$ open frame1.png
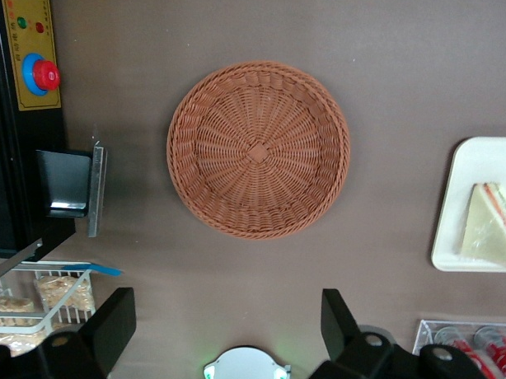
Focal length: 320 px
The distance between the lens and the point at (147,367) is 0.751 metres.
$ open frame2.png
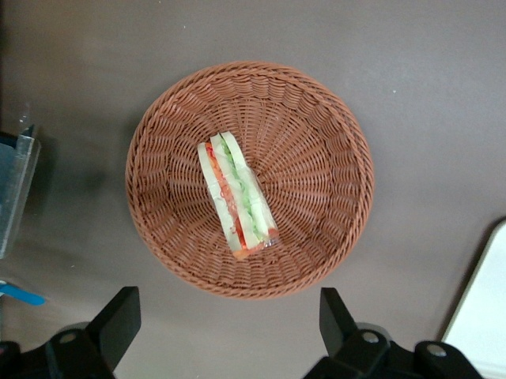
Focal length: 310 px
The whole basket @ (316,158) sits 0.387 metres from the camera.
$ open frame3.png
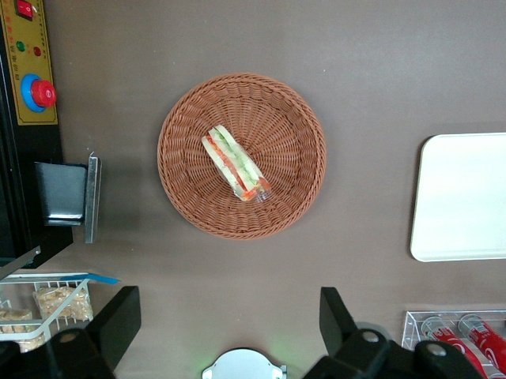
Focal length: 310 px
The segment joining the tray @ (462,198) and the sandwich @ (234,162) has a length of 0.467 metres.
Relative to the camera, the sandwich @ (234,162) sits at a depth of 0.495 metres.
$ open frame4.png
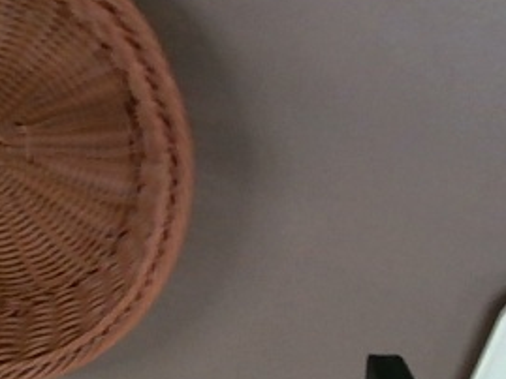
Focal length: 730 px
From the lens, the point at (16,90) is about 0.436 metres away.
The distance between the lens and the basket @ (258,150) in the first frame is 0.551 metres.
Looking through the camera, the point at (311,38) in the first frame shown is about 0.504 metres away.
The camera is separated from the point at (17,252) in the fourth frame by 0.469 metres.
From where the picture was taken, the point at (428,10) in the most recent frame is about 0.412 metres away.
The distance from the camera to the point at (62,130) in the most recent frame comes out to 0.438 metres.
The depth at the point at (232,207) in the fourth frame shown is 0.460 metres.
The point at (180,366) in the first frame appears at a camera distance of 0.747 metres.
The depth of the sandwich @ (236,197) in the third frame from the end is 0.323 metres.
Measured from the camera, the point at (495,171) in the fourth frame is 0.436 metres away.
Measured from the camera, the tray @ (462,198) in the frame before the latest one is 0.612 metres away.
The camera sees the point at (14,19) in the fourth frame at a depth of 0.423 metres.
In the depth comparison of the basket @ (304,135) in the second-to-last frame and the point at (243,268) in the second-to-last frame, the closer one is the basket @ (304,135) in the second-to-last frame.
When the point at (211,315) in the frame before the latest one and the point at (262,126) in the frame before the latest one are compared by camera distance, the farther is the point at (211,315) in the frame before the latest one.
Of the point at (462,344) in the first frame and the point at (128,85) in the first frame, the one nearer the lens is the point at (128,85) in the first frame.
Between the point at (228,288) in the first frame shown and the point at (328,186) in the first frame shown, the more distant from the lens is the point at (228,288) in the first frame shown.
